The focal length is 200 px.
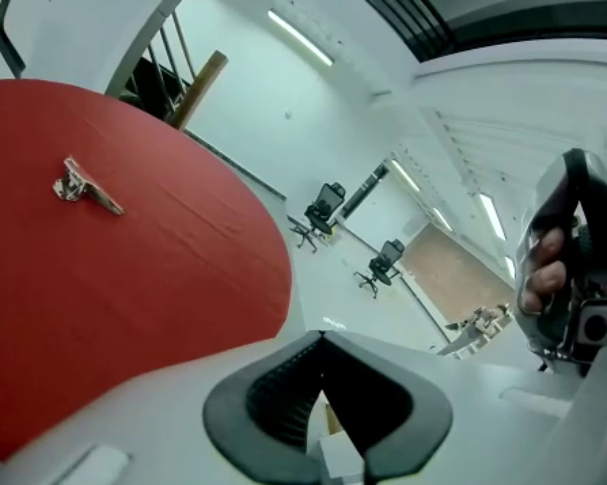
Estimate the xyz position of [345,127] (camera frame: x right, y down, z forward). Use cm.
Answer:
(82.8, -234.4, 375.6)

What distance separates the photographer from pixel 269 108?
3444 mm

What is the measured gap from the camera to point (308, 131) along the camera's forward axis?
148.21 inches

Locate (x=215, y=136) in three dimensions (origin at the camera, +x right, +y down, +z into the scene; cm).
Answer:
(-173.6, -204.7, 358.5)

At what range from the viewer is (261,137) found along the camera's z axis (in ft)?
12.282

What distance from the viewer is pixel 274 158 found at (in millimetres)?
3994

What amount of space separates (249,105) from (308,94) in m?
1.141

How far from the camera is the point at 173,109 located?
2.093m

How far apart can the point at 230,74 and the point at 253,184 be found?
85.70 inches

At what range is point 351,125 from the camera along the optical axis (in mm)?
3746

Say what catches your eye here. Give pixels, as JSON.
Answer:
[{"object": "clip", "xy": [86, 186]}, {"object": "red tabletop", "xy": [86, 299]}]

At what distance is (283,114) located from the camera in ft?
11.632

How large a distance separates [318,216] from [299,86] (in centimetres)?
255.6

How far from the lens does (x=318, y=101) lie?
136.14 inches

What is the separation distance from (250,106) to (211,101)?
2.437 ft
